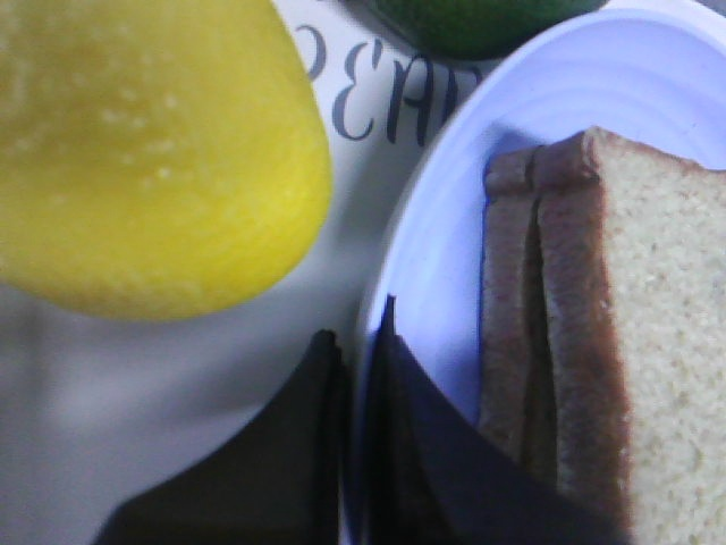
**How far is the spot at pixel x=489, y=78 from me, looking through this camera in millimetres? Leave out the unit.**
138

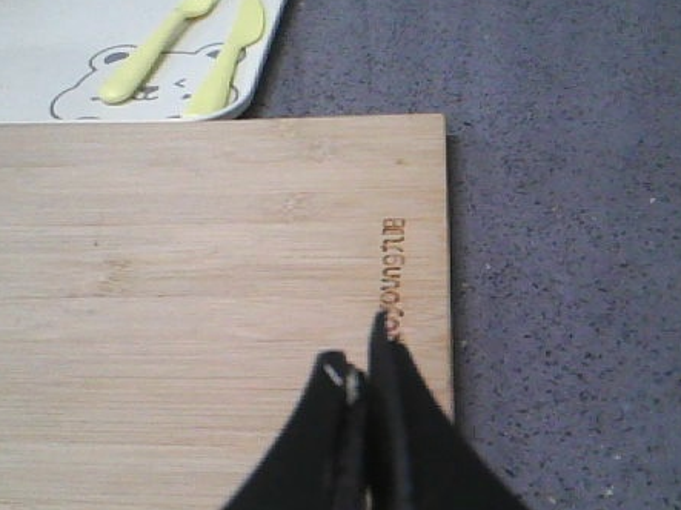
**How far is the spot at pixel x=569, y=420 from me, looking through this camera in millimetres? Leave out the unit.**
276

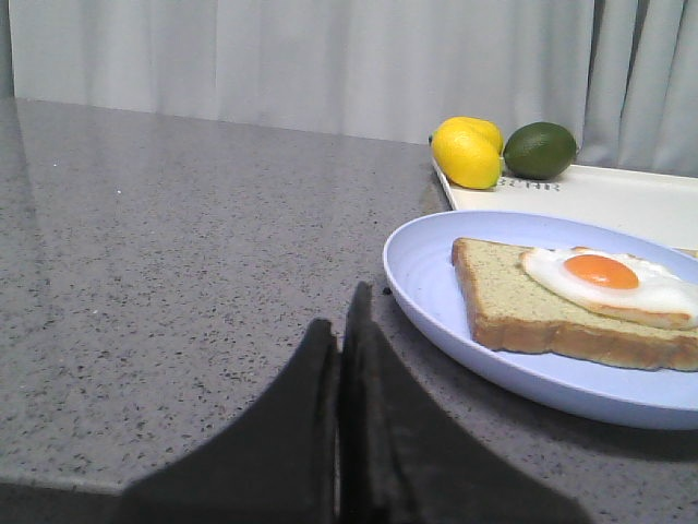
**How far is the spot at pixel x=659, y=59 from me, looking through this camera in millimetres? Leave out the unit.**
712

